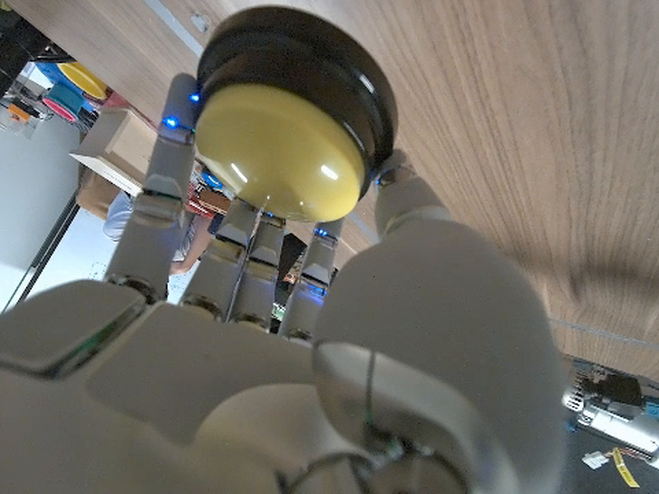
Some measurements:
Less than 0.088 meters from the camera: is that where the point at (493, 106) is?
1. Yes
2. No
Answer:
2.
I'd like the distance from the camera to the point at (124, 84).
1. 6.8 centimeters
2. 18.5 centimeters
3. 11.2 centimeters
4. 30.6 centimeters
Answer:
4.
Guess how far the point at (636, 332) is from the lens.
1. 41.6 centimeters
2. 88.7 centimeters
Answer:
1.
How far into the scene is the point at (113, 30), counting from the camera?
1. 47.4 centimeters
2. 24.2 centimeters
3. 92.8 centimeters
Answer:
2.
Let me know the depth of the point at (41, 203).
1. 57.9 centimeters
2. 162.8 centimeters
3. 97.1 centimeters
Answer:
2.
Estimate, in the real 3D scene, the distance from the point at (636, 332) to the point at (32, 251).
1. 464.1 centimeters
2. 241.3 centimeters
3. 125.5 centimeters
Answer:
2.
